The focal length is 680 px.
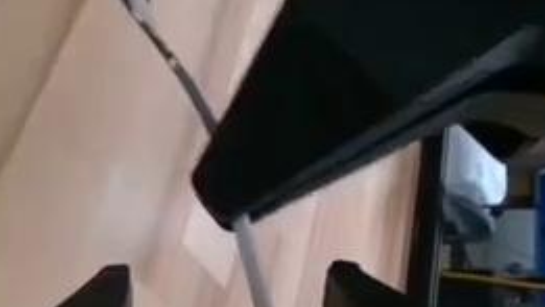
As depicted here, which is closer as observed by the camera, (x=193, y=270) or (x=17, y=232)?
(x=17, y=232)

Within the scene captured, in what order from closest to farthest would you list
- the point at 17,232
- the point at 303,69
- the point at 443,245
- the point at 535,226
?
the point at 303,69 → the point at 17,232 → the point at 443,245 → the point at 535,226

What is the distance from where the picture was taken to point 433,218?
584mm

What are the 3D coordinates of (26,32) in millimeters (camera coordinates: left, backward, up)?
(77, -203, 38)

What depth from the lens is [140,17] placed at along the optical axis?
0.852ft

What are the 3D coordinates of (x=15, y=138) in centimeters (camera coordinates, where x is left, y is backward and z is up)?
(7.7, -19.6, 0.4)

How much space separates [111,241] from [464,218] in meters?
0.443

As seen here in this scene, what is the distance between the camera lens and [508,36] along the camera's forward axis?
12.0 centimetres

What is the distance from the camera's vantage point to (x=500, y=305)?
93.10 inches

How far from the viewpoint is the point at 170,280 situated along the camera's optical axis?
0.263 metres

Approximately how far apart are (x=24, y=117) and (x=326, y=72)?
11.5 centimetres

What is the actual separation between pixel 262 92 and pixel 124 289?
0.160 ft

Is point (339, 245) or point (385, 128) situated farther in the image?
point (339, 245)

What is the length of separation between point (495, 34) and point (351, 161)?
0.108 ft

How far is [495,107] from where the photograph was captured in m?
0.155

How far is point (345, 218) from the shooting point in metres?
0.446

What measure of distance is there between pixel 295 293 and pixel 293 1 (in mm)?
264

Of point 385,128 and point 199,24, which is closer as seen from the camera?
point 385,128

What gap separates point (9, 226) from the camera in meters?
0.190

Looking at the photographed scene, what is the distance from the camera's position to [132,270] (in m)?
0.243

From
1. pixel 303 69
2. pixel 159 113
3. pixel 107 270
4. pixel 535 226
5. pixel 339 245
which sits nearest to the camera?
pixel 107 270

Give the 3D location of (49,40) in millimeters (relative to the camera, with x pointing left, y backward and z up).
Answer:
(72, -213, 37)

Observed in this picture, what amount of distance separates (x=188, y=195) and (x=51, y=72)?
89 mm
